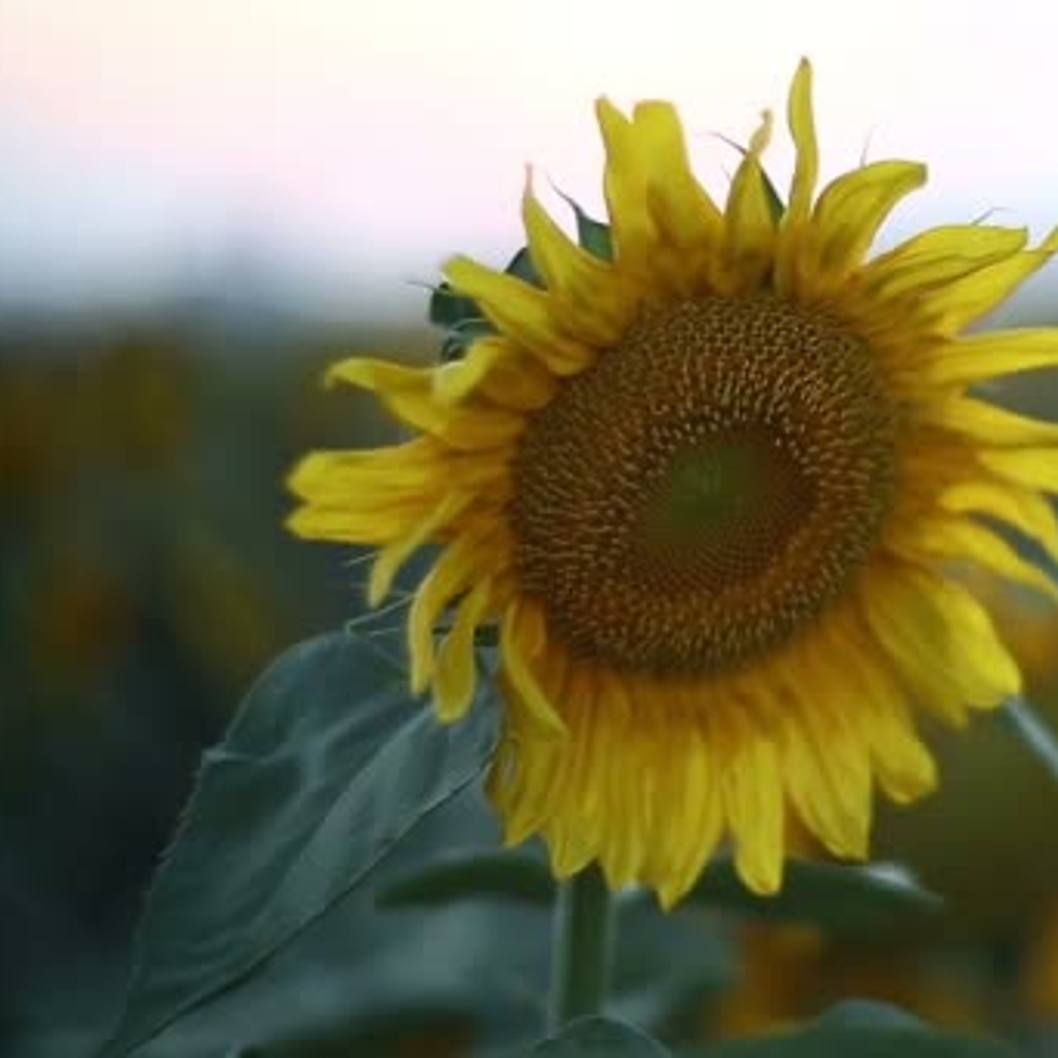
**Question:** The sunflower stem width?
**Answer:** 0.6 in

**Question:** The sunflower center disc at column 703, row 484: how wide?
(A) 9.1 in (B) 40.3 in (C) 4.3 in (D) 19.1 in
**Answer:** (C)

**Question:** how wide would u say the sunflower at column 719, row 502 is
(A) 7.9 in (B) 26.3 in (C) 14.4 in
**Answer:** (A)

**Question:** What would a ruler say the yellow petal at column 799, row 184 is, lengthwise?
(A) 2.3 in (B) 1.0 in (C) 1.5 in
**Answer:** (A)

